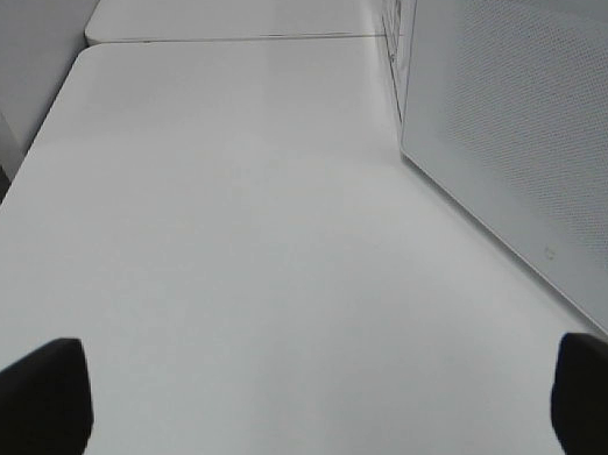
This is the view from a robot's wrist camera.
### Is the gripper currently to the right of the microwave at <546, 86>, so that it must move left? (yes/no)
No.

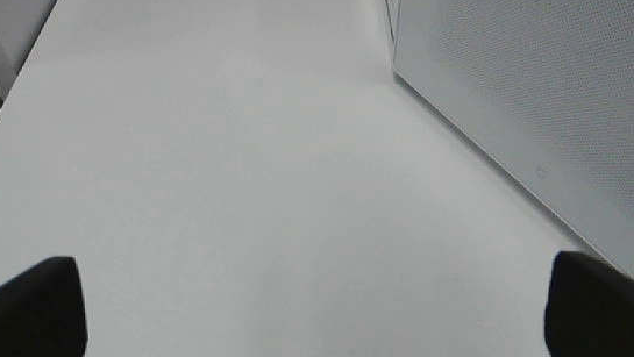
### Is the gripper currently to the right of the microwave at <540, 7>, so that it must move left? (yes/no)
No.

